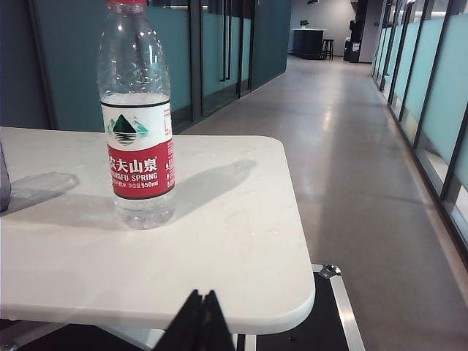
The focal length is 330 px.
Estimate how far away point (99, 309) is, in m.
0.24
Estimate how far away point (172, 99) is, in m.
3.27
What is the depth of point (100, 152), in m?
0.55
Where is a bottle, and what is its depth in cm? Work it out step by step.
Position in the image: (134, 85)
Edge pixels: (103, 118), (170, 108)
Apparent span = sqrt((170 - 103)^2 + (118 - 108)^2) = 68 px
Physical span: about 6.0 cm
Depth = focal length * physical span / apparent span = 330 * 6.0 / 68 = 29.1 cm
